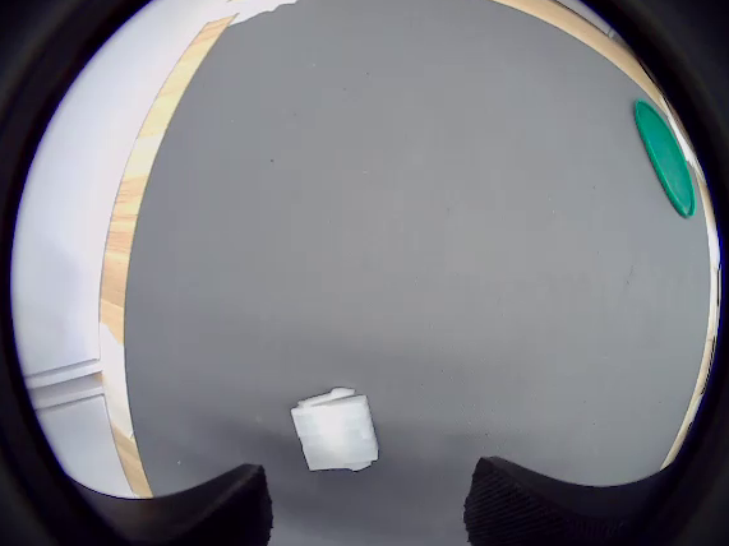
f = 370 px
**The point at (333, 430) is how far from the camera, in cm? Answer in JSON.**
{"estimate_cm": 10.9}

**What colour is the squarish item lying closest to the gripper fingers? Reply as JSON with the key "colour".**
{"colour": "white"}

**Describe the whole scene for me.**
The view looks down on a mostly empty grey surface with light wooden edges. A white, squarish item lies near the dark gripper fingers at the bottom, and a flat green item with rounded ends sits by the right edge. Something pale with panel-like seams is visible beyond the left edge.

**Roughly how far is the point at (333, 430) from the spot at (245, 174) in the actual scene, in cm? Answer in JSON.**
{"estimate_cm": 9.9}

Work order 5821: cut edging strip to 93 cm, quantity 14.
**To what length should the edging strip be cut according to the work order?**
The edging strip should be cut to 93 cm.

**Give the depth of the spot at (245, 174) relative to the camera. In cm, please. Answer in JSON.**
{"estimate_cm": 12.9}

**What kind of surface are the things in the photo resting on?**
They are resting on a flat, plain grey surface with light wooden edging.

**Give me the depth of the spot at (341, 185). In cm, please. Answer in JSON.**
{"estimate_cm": 12.4}

